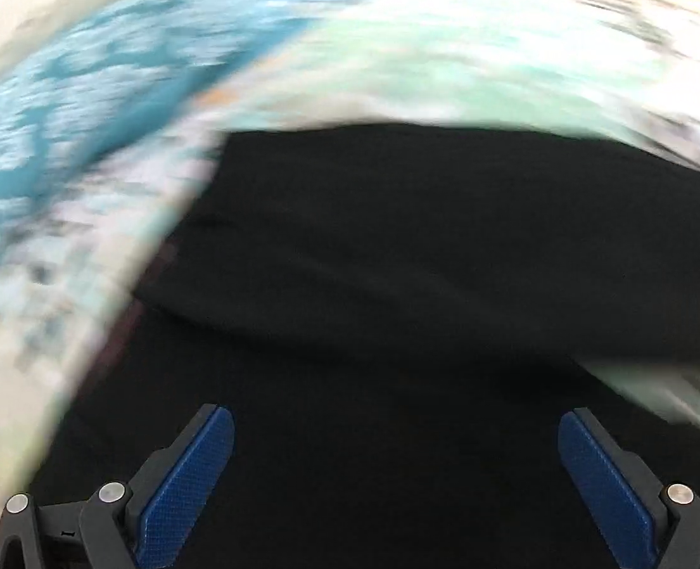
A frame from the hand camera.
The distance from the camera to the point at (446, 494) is 127 mm.
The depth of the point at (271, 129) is 310 mm.
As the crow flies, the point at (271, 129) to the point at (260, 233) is 136 mm.
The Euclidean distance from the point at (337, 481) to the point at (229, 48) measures 470 mm.
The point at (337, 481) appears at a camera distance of 137 mm.
